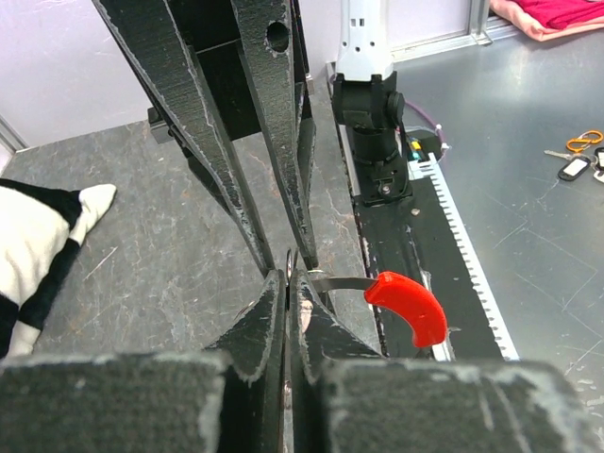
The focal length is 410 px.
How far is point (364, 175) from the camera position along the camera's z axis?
599 millimetres

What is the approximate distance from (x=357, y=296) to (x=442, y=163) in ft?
0.812

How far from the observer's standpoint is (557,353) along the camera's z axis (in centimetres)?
40.4

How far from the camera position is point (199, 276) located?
0.561m

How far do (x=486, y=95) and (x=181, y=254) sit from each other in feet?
1.798

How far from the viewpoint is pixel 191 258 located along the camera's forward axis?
58.4 cm

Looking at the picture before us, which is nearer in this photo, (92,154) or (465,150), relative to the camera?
(465,150)

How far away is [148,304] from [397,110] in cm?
41.7

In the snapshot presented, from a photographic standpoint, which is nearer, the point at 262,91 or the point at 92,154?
the point at 262,91

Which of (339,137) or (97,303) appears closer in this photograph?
(97,303)

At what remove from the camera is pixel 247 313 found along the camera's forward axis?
101 millimetres

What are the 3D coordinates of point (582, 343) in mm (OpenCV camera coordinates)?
(277, 116, 405)

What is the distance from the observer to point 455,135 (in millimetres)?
630

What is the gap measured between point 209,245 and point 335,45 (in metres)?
0.492

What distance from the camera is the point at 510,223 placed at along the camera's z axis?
0.511 metres

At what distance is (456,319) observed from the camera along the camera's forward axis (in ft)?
1.462

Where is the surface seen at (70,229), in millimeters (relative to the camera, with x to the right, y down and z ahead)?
(-359, 5, 619)

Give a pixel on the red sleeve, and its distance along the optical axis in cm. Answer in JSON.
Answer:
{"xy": [409, 303], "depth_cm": 17.5}
